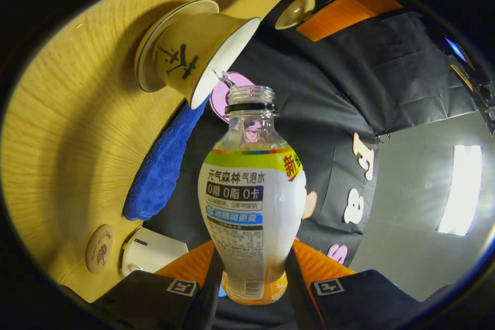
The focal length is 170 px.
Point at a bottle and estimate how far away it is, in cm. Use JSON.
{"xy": [252, 176], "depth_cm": 7.4}
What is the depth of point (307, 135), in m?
1.03
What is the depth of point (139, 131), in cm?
21.8
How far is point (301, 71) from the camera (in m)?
1.03
